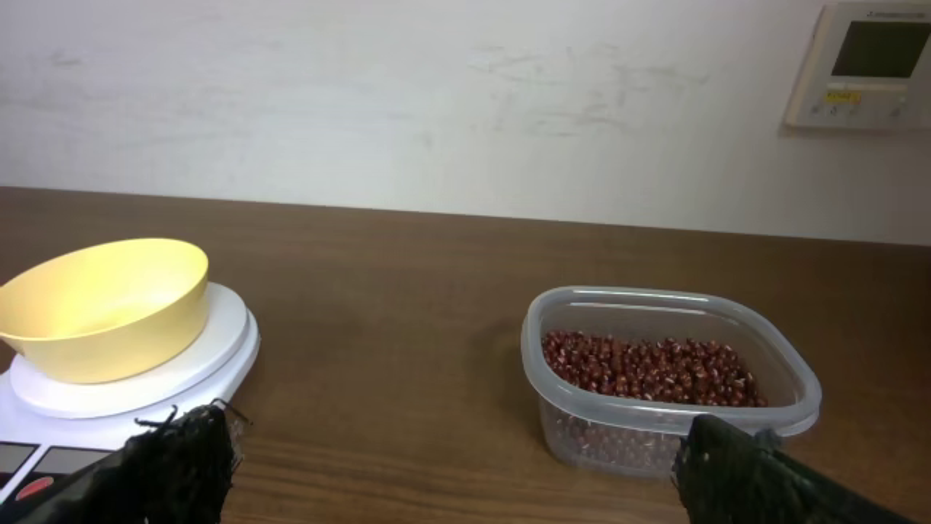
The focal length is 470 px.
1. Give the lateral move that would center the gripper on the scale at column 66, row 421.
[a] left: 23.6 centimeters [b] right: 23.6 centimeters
a
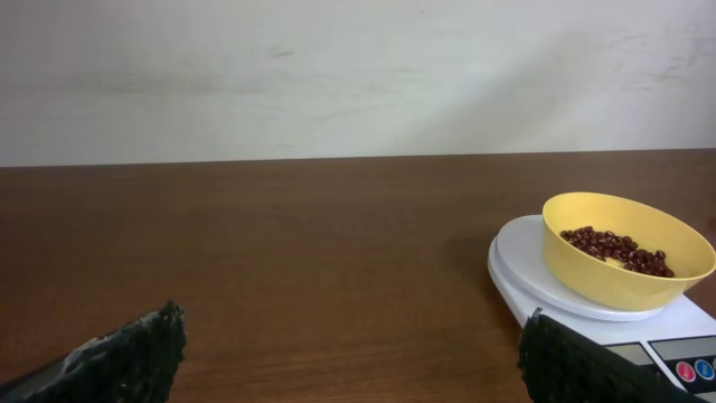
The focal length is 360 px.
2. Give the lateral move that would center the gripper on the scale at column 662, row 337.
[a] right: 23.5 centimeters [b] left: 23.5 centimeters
a
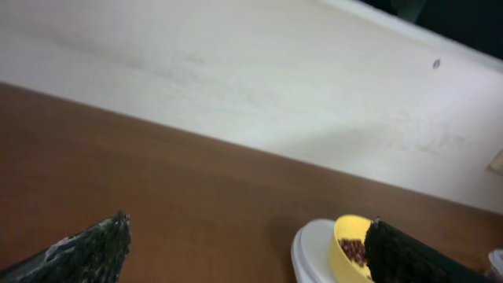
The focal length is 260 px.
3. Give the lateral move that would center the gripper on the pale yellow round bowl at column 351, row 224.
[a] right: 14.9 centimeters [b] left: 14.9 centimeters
a
